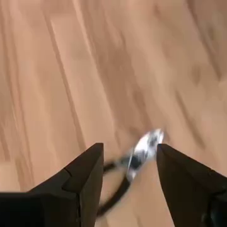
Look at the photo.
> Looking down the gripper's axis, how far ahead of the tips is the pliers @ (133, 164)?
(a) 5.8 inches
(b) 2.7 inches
(a)
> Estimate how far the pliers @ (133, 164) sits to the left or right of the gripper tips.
right: 0.8 inches
